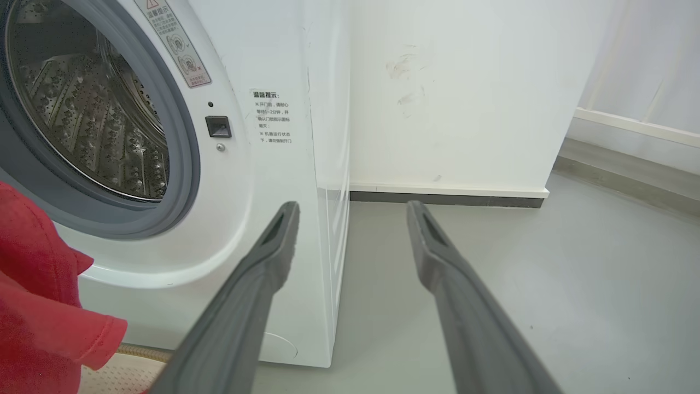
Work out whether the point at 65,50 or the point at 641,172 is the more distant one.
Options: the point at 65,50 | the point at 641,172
the point at 641,172
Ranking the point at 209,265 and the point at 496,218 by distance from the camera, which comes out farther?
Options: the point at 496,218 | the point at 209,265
the point at 496,218
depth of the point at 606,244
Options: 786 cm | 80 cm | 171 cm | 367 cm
80 cm
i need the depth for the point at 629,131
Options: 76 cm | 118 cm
118 cm
